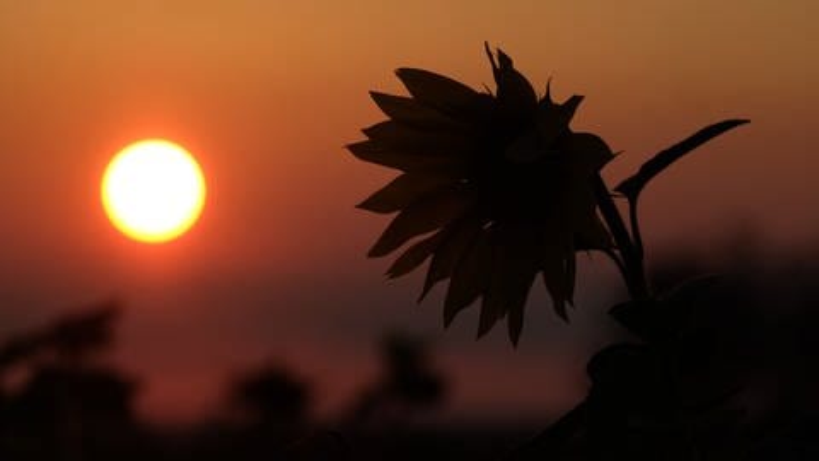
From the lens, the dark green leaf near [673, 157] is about 143.6 centimeters away.
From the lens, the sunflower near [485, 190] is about 175.4 centimeters away.
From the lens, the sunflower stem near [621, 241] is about 136.7 centimeters away.
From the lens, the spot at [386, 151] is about 175.1 centimeters away.
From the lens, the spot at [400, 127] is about 172.1 centimeters away.
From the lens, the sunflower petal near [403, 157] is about 171.0 centimeters away.
